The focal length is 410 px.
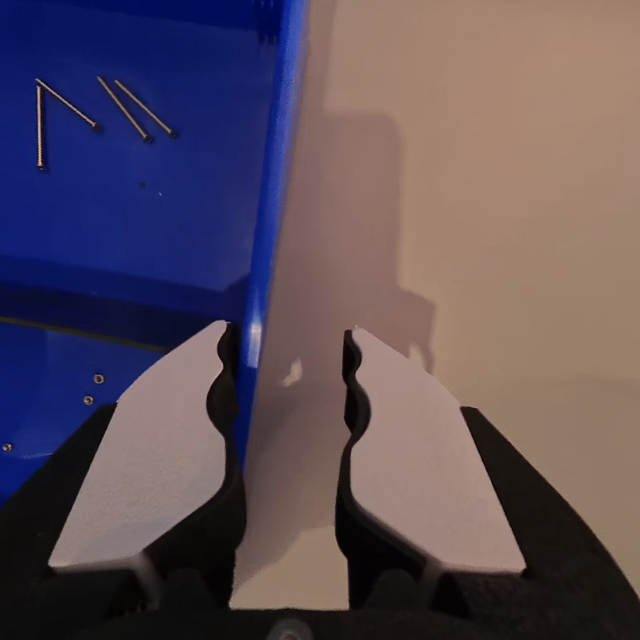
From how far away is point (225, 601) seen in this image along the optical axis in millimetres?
215

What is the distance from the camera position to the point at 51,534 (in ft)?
0.188

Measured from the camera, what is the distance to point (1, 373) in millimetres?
216

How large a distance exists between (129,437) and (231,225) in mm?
142

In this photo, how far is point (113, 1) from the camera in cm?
18.5

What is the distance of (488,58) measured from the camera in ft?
0.630

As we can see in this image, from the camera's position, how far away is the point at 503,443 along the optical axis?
83 millimetres

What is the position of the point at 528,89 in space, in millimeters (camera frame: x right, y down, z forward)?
(87, -95, 193)

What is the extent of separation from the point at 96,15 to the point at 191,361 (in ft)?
0.603

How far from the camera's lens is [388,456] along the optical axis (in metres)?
0.078

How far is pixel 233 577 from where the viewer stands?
22.7cm

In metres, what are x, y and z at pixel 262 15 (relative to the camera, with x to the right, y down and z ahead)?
(-0.025, -0.121, 0.179)

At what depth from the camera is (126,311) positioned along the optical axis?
0.200 meters

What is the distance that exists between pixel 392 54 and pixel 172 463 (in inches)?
7.63

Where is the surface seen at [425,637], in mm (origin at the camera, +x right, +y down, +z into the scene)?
(13, 39, 46)
